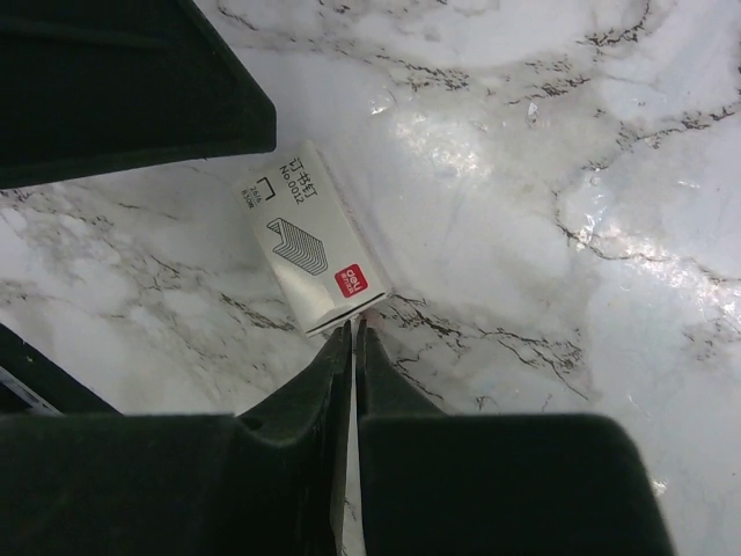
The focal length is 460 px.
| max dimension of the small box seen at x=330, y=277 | 54 mm. |
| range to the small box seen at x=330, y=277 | 143 mm. |
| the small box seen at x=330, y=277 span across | 30 mm. |
